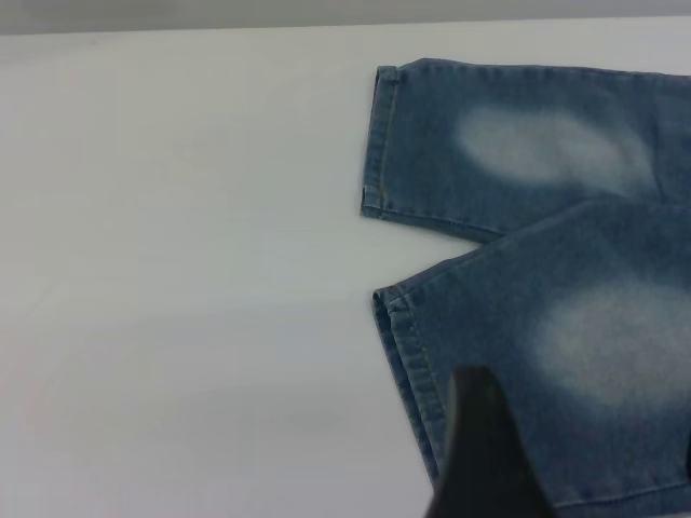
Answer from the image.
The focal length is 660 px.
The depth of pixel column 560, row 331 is 19 inches.
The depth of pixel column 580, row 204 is 21 inches.
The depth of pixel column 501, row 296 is 20 inches.
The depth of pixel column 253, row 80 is 25 inches.
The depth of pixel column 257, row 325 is 19 inches.
